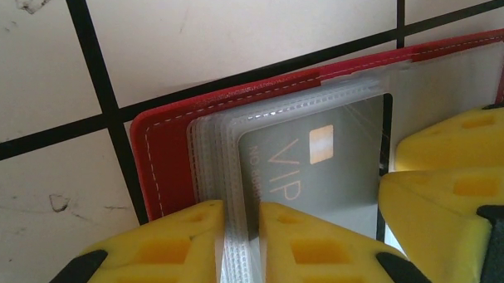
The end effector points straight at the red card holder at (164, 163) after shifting 0.8 in to the left and 0.8 in up.
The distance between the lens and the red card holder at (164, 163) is 3.3 in.
